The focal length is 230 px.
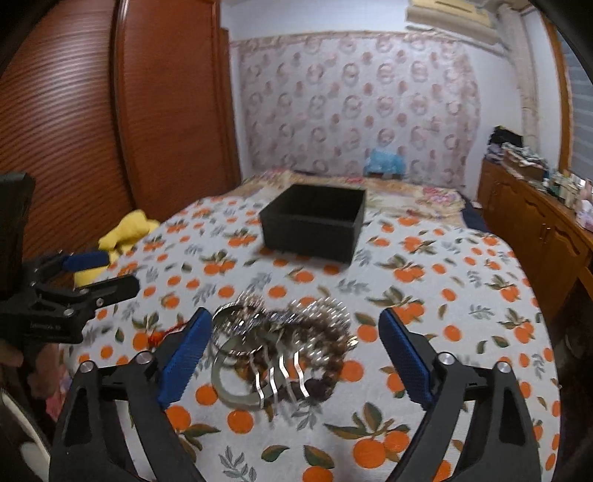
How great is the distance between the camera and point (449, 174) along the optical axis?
1673mm

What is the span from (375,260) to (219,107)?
4.468 feet

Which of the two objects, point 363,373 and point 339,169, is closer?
point 363,373

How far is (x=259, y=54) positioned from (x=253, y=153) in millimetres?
1118

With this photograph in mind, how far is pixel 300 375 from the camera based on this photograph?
0.16m

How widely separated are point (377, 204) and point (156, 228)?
40.32 inches

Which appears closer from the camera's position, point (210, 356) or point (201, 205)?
point (210, 356)

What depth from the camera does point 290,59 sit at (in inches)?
63.10

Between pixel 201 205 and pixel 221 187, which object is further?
pixel 221 187

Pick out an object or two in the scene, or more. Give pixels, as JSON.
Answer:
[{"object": "wooden wardrobe", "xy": [111, 111]}]

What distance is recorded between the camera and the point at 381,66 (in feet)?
4.64

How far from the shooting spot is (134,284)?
0.460 ft

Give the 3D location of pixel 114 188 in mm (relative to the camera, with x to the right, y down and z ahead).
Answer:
(-744, -253, 696)

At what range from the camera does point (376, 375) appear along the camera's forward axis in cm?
16.4

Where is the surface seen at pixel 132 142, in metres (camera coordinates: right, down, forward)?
(-0.678, -0.448, 0.690)

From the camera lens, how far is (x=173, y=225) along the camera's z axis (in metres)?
0.42

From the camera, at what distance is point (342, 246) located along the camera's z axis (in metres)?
0.28

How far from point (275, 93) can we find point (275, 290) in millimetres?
2237
